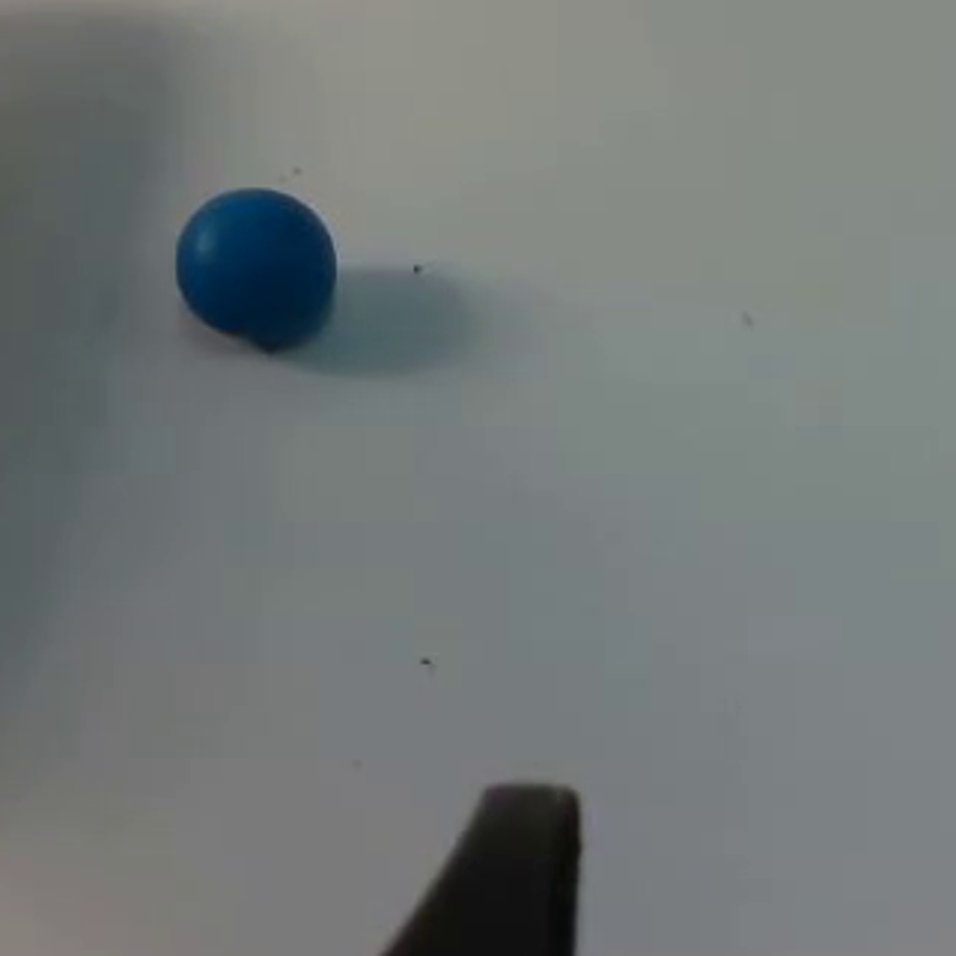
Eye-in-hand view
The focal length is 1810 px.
* **true width of the ball located at (x=257, y=269):** 4.3 centimetres
* **the ball located at (x=257, y=269) distance from viewpoint:** 49.0 centimetres
